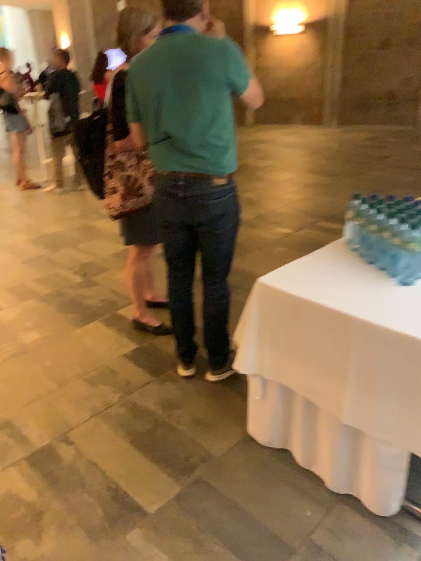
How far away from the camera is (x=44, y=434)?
6.66ft

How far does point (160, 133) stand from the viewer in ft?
6.64

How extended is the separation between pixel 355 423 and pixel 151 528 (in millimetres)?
779

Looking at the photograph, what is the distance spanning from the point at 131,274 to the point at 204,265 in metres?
1.40

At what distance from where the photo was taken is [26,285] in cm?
343

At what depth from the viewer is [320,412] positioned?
171 cm

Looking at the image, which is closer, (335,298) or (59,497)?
(335,298)

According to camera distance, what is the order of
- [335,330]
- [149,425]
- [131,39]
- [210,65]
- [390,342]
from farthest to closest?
1. [131,39]
2. [149,425]
3. [210,65]
4. [335,330]
5. [390,342]

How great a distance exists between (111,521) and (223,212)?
1.23m

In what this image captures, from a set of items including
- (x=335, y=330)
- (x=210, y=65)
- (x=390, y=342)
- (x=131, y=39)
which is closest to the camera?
(x=390, y=342)

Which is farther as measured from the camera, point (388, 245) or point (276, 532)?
point (388, 245)

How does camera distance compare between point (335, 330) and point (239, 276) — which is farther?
point (239, 276)

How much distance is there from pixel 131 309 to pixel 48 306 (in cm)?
57

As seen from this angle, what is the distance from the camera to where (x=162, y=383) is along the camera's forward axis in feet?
7.64

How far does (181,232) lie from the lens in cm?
226

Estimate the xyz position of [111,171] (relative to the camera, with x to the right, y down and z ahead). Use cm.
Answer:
(-48, -51, 230)

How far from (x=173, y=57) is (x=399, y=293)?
1184 millimetres

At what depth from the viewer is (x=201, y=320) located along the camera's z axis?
2258 millimetres

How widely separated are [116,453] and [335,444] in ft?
2.87

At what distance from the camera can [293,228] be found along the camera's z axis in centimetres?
423

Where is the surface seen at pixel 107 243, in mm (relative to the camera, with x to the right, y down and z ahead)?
(-914, -278, 4176)

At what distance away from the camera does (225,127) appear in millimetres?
1815

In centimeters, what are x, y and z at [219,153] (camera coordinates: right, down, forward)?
(4, -48, 185)
